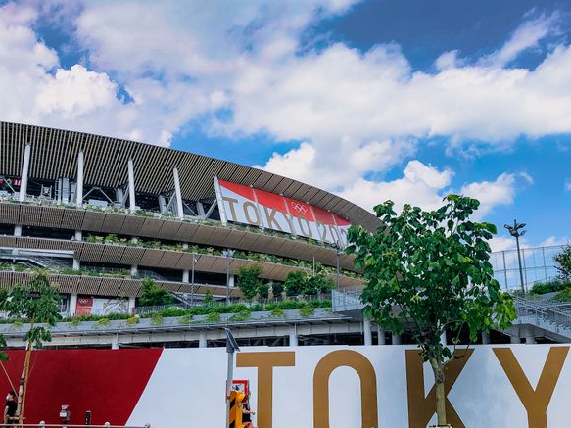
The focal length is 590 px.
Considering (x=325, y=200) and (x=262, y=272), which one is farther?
(x=325, y=200)

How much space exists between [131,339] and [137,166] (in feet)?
77.9

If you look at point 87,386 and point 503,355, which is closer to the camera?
point 503,355

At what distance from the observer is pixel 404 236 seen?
16.9 m

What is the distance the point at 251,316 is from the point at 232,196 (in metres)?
27.5

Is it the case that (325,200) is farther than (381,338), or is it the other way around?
(325,200)

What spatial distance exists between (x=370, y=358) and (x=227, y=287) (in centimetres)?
4212

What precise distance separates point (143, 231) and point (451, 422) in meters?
47.4

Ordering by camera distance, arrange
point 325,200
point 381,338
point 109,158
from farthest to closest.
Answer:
point 325,200 > point 109,158 > point 381,338

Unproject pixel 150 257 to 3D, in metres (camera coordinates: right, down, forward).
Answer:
(-13.45, 4.31, 58.77)

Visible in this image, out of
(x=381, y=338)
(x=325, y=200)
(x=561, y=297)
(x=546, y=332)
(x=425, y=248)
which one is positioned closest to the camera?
(x=425, y=248)

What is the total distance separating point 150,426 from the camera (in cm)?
1814

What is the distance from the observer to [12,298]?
981 inches

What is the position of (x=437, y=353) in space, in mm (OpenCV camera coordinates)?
(4199, 3848, 16168)

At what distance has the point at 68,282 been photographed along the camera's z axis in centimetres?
5429

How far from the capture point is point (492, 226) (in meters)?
16.4

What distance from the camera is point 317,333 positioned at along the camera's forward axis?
128 ft

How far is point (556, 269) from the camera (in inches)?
2089

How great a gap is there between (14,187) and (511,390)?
189ft

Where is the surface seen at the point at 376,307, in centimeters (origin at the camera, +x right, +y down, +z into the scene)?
(266, 272, 1715)

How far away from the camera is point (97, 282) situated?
55.0 m

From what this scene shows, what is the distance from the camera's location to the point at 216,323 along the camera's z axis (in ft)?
134

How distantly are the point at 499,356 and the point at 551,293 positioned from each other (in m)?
27.8
